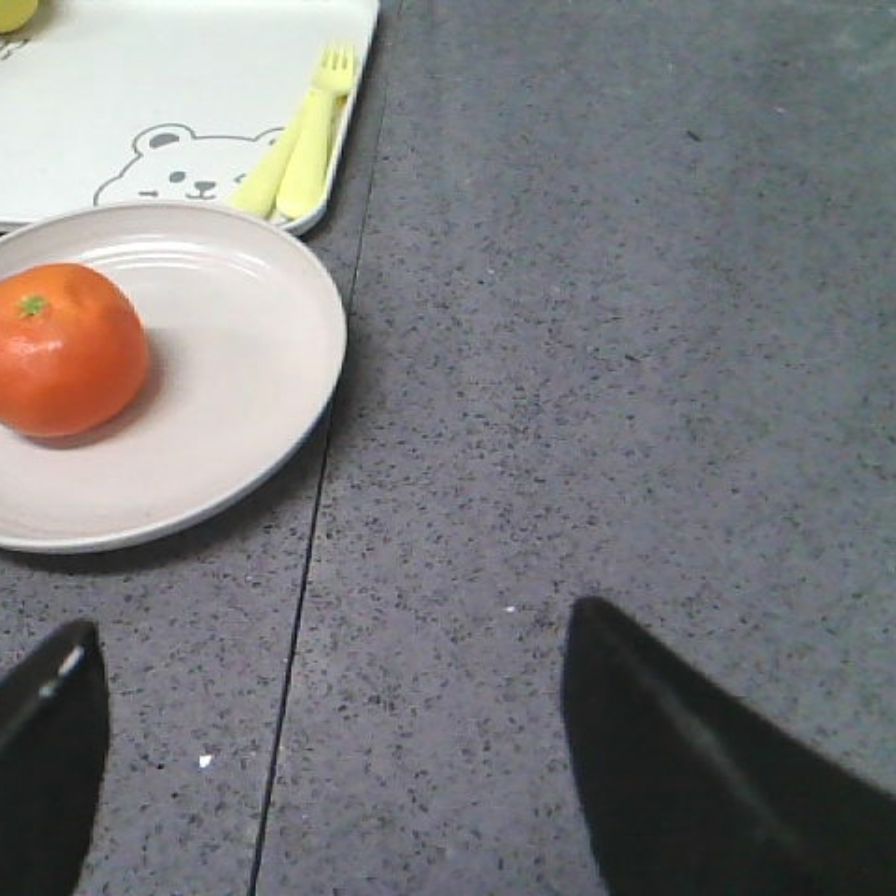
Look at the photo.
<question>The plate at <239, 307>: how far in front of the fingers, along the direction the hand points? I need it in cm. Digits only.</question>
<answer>31.7</answer>
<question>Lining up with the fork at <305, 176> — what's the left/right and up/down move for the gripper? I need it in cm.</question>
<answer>1.7 left, 2.5 up</answer>
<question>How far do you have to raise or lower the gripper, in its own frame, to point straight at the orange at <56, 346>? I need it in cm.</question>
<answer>2.2 down</answer>
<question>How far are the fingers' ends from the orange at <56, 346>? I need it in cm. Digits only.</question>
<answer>26.0</answer>
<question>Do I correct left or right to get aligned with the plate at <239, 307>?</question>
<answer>left</answer>
